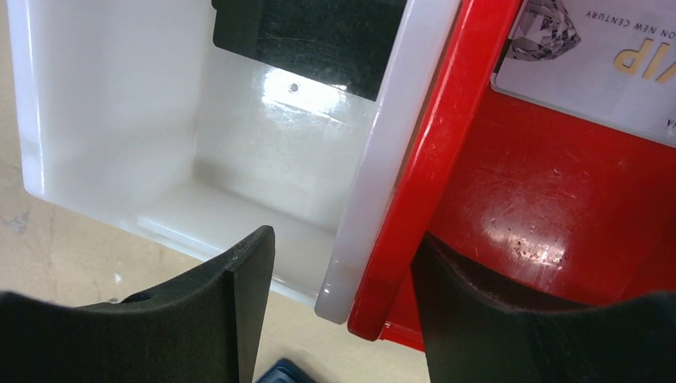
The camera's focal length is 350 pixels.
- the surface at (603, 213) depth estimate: 0.151 metres
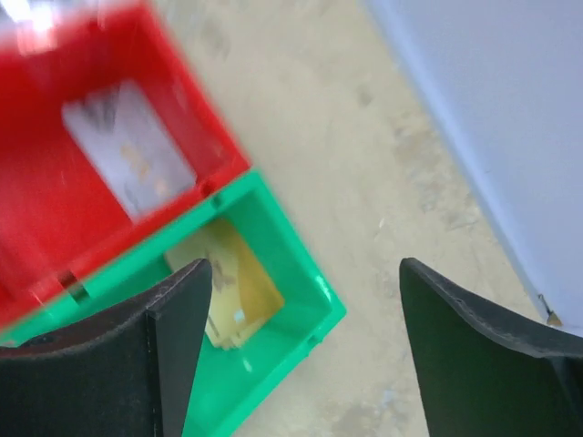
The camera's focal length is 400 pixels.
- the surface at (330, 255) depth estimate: 0.359 metres
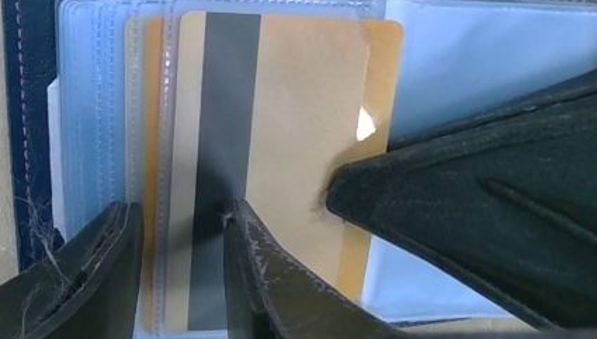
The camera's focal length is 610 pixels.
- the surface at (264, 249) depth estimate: 0.107 metres
